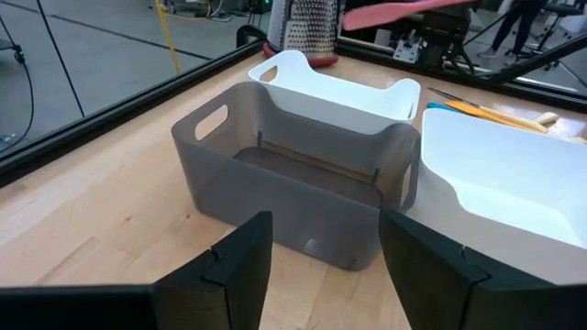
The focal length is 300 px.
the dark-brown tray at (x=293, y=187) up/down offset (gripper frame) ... Down 1.1 inches
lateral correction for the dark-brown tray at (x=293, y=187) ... Left
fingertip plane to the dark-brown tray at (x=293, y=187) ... 3.7 inches
